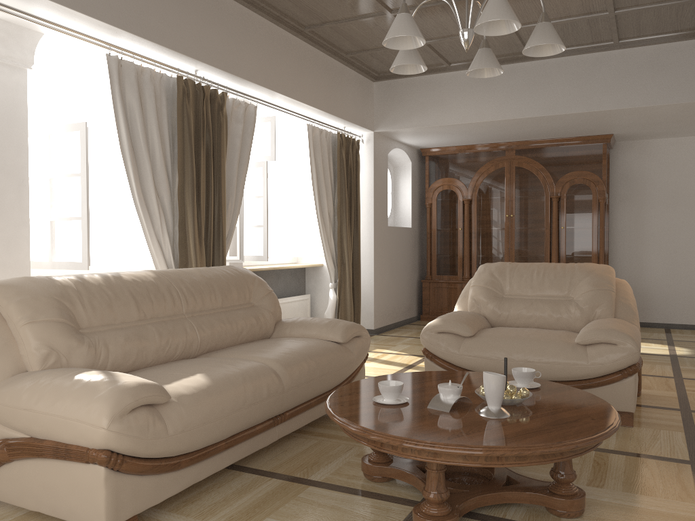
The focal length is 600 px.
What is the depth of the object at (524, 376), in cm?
271.9
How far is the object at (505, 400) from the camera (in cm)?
245.6
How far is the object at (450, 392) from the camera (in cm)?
239.5
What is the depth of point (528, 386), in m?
2.72
